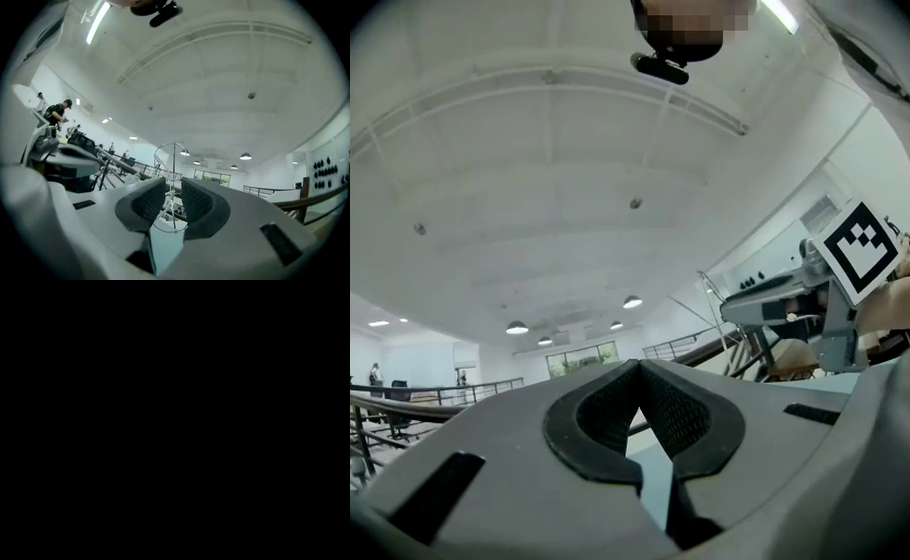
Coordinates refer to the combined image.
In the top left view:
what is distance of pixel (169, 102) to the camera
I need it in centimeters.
Depth: 282 cm.
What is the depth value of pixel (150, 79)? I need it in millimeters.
Depth: 2229 mm.
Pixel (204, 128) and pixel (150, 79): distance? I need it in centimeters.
Looks like 271 cm.
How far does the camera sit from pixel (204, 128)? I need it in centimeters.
The depth is 332 cm.
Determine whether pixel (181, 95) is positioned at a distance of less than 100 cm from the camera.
No.
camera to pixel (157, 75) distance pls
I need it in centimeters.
207 cm.
